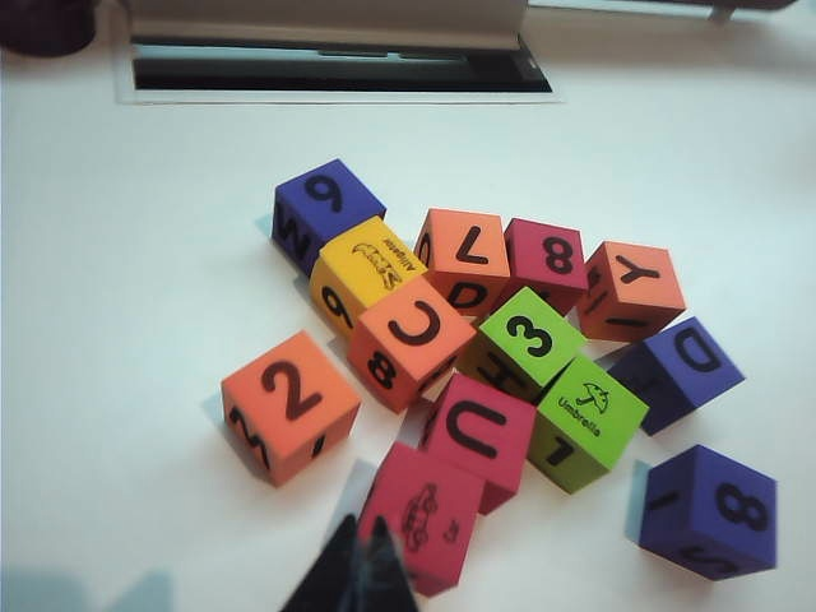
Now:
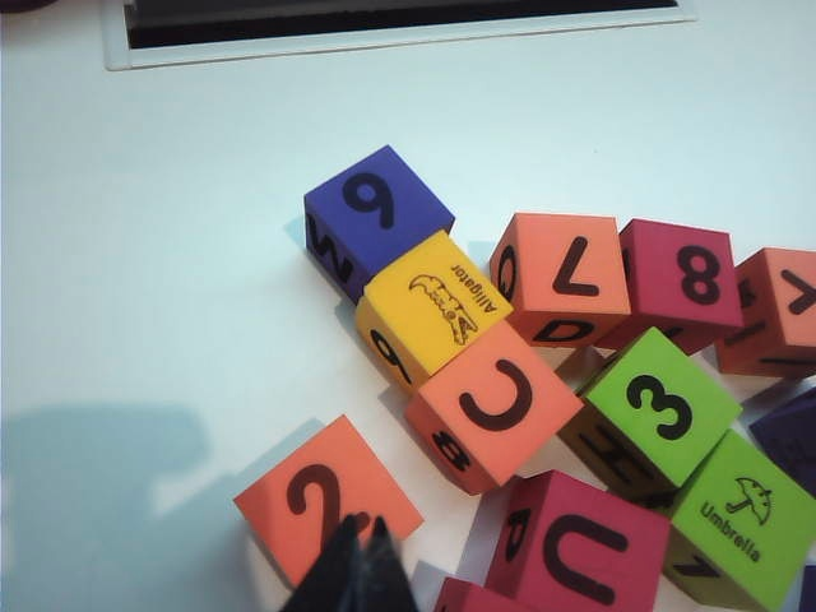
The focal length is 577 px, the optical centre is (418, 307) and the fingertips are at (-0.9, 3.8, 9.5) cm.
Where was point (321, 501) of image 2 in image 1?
[286, 385]
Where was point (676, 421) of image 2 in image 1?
[541, 345]
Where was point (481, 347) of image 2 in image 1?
[404, 292]
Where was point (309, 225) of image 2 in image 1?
[277, 214]
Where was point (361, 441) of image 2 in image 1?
[316, 348]
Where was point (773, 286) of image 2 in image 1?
[610, 265]
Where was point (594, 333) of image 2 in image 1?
[488, 298]
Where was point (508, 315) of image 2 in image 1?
[423, 273]
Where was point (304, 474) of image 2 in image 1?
[273, 367]
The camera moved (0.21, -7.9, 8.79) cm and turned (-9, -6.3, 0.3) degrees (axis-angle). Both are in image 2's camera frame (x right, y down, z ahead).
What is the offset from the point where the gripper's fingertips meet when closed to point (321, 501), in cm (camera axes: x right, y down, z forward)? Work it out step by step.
In image 1: (286, 385)
Lens distortion: small
Without the rotation = (286, 385) rotated by (9, 6.3, -0.3) degrees = (353, 294)
Disparity in y = 294 - 501 = -207 px
Pixels from centre = 294 - 307 = -13 px
Depth = (focal length × move down - pixels from centre × move ahead) / disparity = (577 × (-7.9) - (-13) × 8.79) / (-207) = (-4558.3 - (-114.27)) / (-207) = -4444.03 / (-207) = 21.5 cm
Right of the camera = (x - centre x) × depth / focal length = (321 - 418) × 21.5 / 577 = -3.6 cm
Down from the camera = (y - centre y) × depth / focal length = (501 - 307) × 21.5 / 577 = 7.2 cm
Offset = (right, down, depth) - fingertips = (-3.6, 7.2, 21.5) - (-0.9, 3.8, 9.5) = (-2.7, 3.4, 12.0) cm
Would the fingertips close on that exact spot? no
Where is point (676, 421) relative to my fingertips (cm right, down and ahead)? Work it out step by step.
In image 1: (541, 345)
Lens distortion: small
Without the rotation = (541, 345) rotated by (9, 6.3, -0.3) degrees = (610, 253)
Disparity in y = 253 - 421 = -168 px
Pixels from centre = 253 - 307 = -54 px
Depth = (focal length × move down - pixels from centre × move ahead) / disparity = (577 × (-7.9) - (-54) × 8.79) / (-168) = (-4558.3 - (-474.66)) / (-168) = -4083.64 / (-168) = 24.3 cm
Right of the camera = (x - centre x) × depth / focal length = (676 - 418) × 24.3 / 577 = 10.9 cm
Down from the camera = (y - centre y) × depth / focal length = (421 - 307) × 24.3 / 577 = 4.8 cm
Offset = (right, down, depth) - fingertips = (10.9, 4.8, 24.3) - (-0.9, 3.8, 9.5) = (11.8, 1.0, 14.8) cm
Would the fingertips close on that exact spot? no
